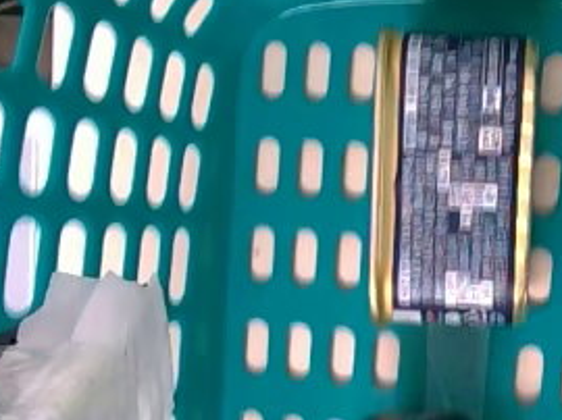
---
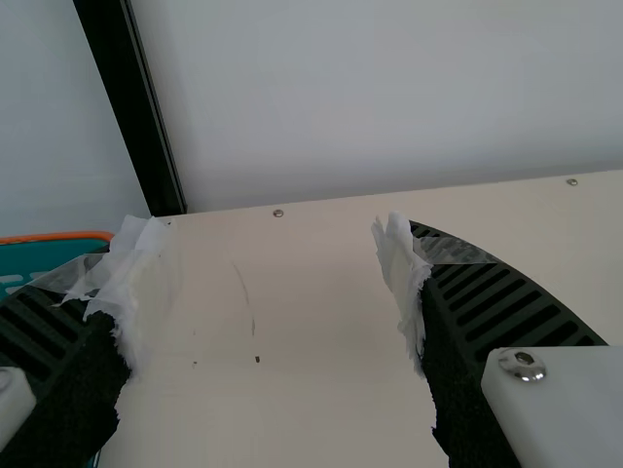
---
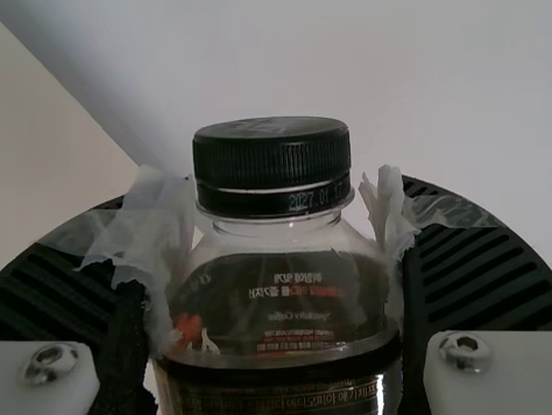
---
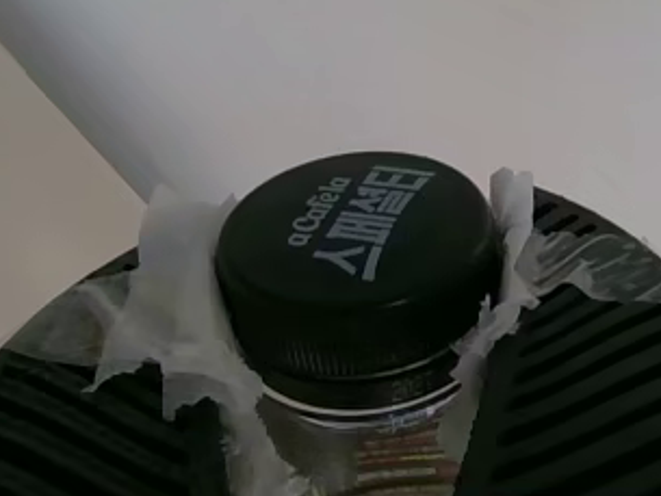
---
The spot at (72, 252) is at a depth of 55.9 cm.
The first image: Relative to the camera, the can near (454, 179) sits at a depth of 25.4 cm.
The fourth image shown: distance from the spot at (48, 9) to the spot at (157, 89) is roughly 8.5 cm
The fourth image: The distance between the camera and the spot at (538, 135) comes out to 56.6 cm.
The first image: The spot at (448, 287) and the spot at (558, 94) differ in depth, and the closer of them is the spot at (448, 287).
